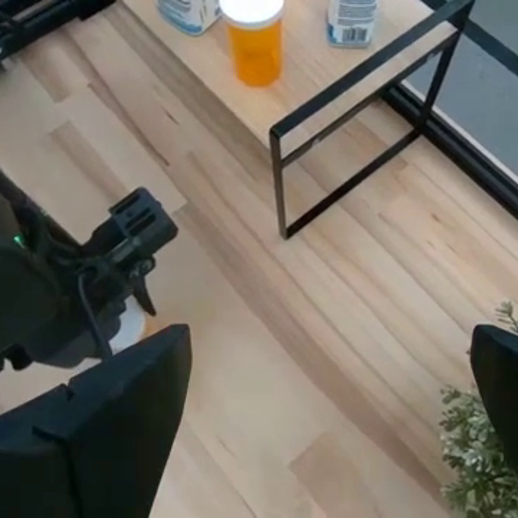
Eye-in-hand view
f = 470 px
<question>Which way must you shift to be aligned with the orange bottle at (262, 45): left or right?</question>
<answer>Left</answer>
<question>Which way must you shift to be aligned with the white bottle at (343, 28): left or right?</question>
<answer>Right</answer>
<question>How far in the gripper's pointing direction does the white bottle at (343, 28) lie beyond the fingertips in centimeters?</question>
<answer>Around 31.8 cm</answer>
